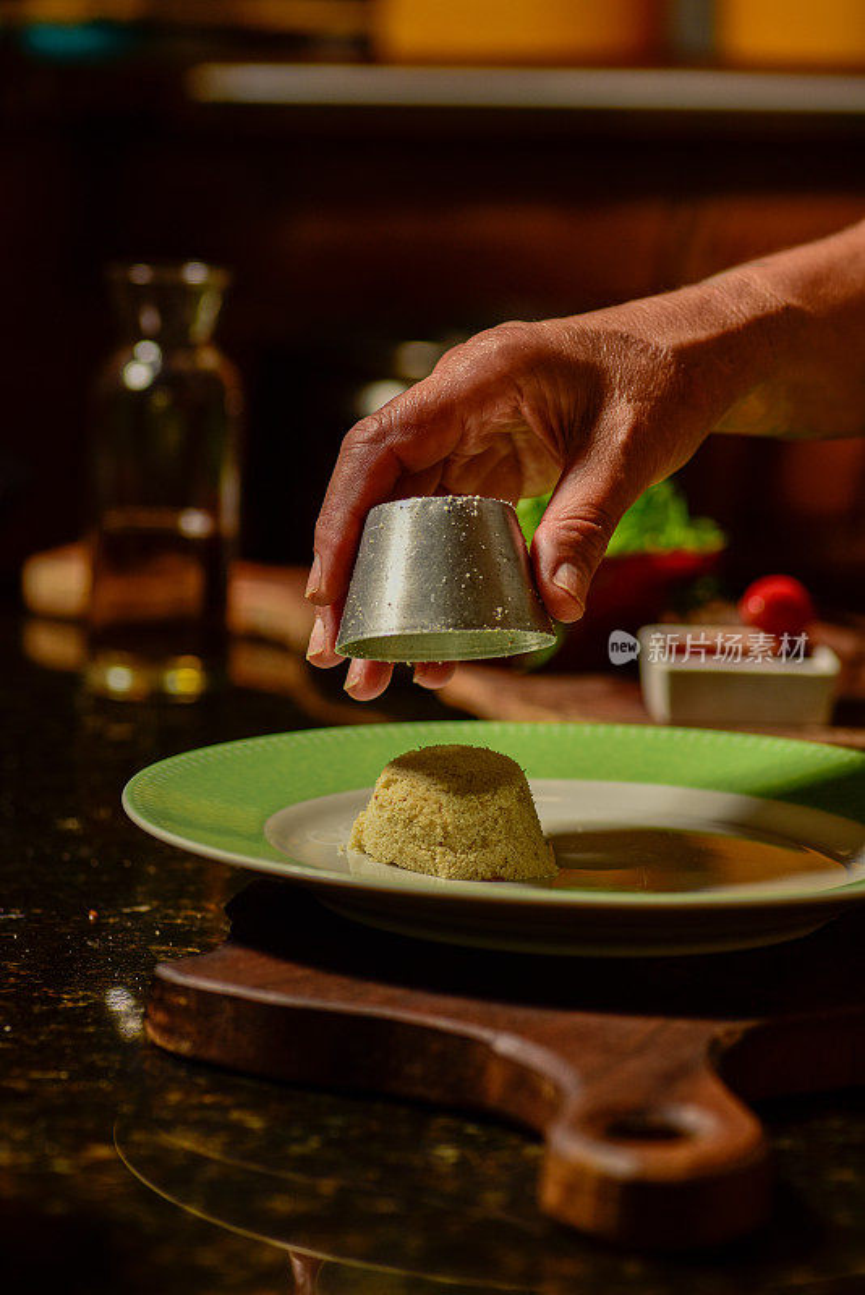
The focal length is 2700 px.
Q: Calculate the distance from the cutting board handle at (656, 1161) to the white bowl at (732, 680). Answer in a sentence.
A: A straight line from the cutting board handle at (656, 1161) to the white bowl at (732, 680) would be 0.64 m long.
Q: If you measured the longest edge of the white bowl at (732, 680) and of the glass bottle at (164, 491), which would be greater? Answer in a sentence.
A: Between the white bowl at (732, 680) and the glass bottle at (164, 491), the one that would be longer end to end is the glass bottle.
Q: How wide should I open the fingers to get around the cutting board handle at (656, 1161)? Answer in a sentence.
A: The cutting board handle at (656, 1161) has a width of 0.06 m.
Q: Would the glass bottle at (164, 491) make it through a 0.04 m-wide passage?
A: No.
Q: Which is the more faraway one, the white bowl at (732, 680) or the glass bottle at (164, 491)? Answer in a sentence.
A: Of the white bowl at (732, 680) and the glass bottle at (164, 491), the one farther from the camera is the glass bottle.
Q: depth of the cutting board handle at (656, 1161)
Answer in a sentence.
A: The cutting board handle at (656, 1161) lies at roughly 0.75 m from the camera.
